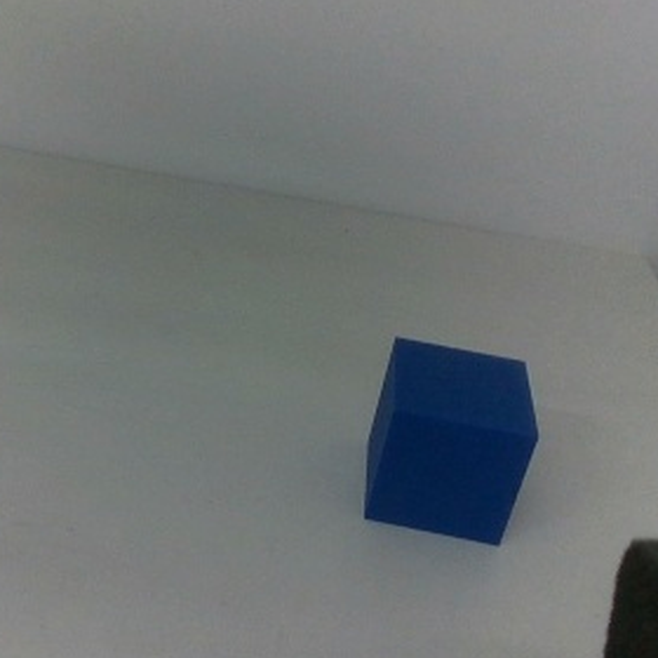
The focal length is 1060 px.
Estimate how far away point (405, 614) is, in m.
0.348
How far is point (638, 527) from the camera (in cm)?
40.6
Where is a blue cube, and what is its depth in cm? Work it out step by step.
Pixel: (454, 419)
Opposite edges: (434, 532), (470, 352)
Apparent size = sqrt((470 - 434)**2 + (532 - 352)**2) = 184 px
Real size ~ 6.7 cm
Distance from the camera = focal length * real size / apparent size = 1060 * 6.7 / 184 = 38.6 cm
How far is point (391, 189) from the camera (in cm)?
62.1
